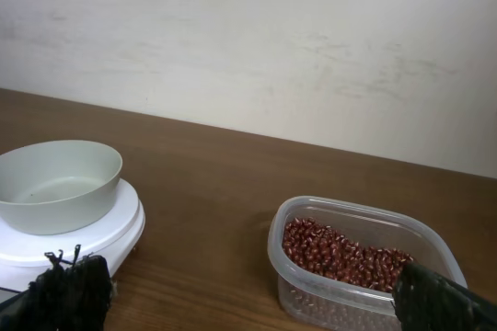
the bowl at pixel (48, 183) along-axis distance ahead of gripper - 21.8 cm
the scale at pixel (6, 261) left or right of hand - left
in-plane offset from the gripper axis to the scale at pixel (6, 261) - left 21.3 cm; down 10.8 cm
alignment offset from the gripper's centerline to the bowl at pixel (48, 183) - left 23.4 cm; down 8.5 cm
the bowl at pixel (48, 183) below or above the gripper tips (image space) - above
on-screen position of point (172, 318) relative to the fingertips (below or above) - below
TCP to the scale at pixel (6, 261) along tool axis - 12.1 cm
